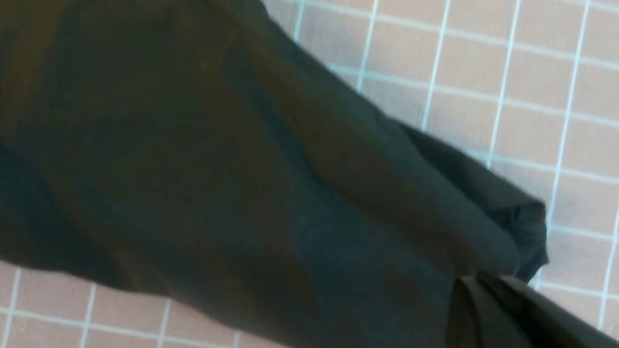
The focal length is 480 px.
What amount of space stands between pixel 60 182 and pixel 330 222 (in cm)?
15.9

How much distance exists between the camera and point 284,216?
28.2cm

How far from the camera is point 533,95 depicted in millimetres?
309

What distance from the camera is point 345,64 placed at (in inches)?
11.96

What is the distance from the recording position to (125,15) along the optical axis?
28.8 cm

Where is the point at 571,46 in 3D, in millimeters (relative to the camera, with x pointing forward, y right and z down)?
(310, 166, -81)

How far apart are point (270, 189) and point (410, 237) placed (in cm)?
8.8

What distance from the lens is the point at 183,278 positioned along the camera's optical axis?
0.924ft

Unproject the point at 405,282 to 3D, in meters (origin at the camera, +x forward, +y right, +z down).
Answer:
(0.286, 0.057, 0.065)

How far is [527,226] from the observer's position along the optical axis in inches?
11.43

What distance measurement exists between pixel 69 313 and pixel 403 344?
0.204 m

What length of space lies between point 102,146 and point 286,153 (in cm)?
10.9

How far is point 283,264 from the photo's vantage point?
281mm

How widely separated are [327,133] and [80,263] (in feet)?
0.539

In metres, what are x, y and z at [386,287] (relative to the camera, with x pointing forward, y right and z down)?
(0.286, 0.046, 0.068)

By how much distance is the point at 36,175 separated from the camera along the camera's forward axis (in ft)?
0.928

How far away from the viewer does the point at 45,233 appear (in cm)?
28.0

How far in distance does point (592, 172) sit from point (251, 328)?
23.6cm
